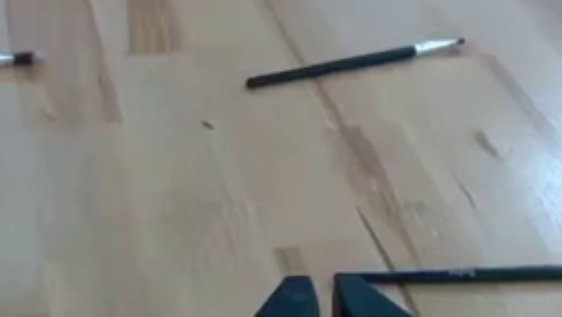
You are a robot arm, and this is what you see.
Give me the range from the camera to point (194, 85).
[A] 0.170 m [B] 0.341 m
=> B
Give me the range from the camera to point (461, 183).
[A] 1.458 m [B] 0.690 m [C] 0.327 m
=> C
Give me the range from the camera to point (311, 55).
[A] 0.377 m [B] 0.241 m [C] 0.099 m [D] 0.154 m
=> A
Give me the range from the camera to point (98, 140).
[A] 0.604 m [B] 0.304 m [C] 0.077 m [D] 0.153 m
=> B
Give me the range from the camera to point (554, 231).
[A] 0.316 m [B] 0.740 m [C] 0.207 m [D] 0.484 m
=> A
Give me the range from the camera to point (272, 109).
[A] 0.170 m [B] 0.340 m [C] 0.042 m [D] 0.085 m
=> B
